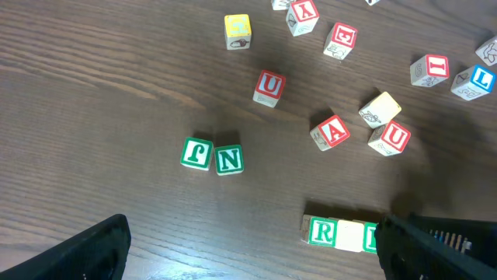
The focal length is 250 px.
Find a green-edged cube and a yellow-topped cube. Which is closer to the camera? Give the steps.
Green-edged cube: at (368, 225), depth: about 27.3 cm
Yellow-topped cube: at (237, 27), depth: about 30.6 cm
Depths: 27.3 < 30.6
Closer to the camera: green-edged cube
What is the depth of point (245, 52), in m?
0.33
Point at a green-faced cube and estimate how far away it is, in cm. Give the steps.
Pixel: (197, 148)
Edges: (194, 167), (200, 139)
Size in the image = sqrt((200 - 194)^2 + (167 - 139)^2) = 29 px
Physical size: about 3.1 cm
Distance from the camera = focal length * physical size / size in the image = 250 * 3.1 / 29 = 26.7 cm
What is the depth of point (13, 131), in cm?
28.9
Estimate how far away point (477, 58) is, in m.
0.36
